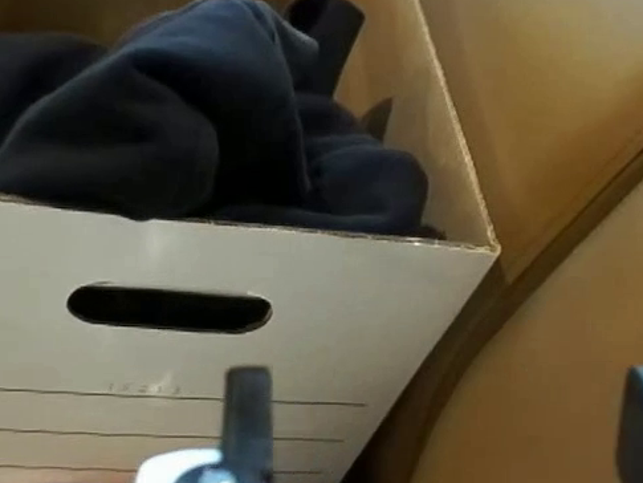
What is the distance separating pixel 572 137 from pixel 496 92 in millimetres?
80

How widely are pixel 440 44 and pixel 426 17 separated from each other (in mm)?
33

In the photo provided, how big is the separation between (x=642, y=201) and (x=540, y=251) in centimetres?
6.6

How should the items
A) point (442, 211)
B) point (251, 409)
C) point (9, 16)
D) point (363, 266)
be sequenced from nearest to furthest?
1. point (251, 409)
2. point (363, 266)
3. point (442, 211)
4. point (9, 16)

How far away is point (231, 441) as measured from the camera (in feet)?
0.453

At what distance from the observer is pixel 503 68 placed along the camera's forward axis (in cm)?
56.2

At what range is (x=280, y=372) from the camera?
508mm

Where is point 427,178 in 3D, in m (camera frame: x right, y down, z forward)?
(0.055, -0.033, 0.522)

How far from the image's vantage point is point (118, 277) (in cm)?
44.0

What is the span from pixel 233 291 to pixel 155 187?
0.073m

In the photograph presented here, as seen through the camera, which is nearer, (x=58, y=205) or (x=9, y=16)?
(x=58, y=205)

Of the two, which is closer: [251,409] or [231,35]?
[251,409]

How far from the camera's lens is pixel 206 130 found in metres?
0.416

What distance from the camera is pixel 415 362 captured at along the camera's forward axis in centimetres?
52.6

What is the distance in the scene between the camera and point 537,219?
50.0 cm

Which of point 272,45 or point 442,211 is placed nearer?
point 272,45

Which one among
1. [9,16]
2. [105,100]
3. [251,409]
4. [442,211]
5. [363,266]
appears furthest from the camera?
[9,16]

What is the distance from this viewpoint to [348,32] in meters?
0.589

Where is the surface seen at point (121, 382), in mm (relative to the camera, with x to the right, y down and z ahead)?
(-103, 72, 490)

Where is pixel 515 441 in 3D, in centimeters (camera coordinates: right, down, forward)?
(9.3, 9.6, 46.6)

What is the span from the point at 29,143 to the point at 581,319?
255 mm

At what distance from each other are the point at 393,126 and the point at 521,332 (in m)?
0.188

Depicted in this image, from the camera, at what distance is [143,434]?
524 mm
